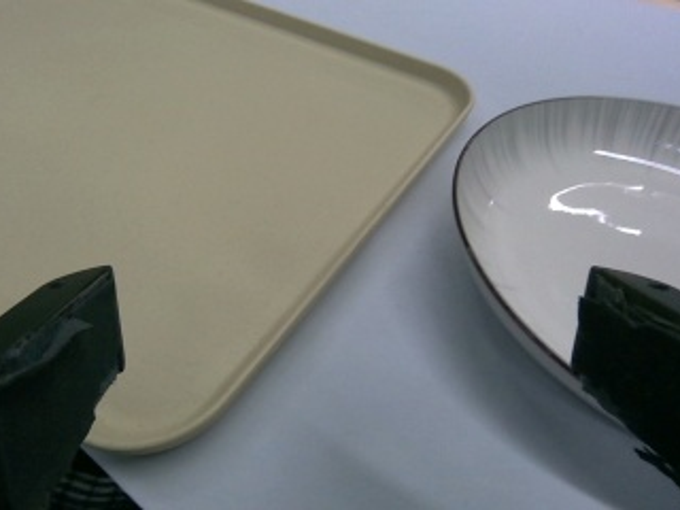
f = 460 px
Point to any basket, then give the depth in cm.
Not found.
quick q: the spot at pixel (315, 351) farther from cam than the spot at pixel (343, 94)?
No.
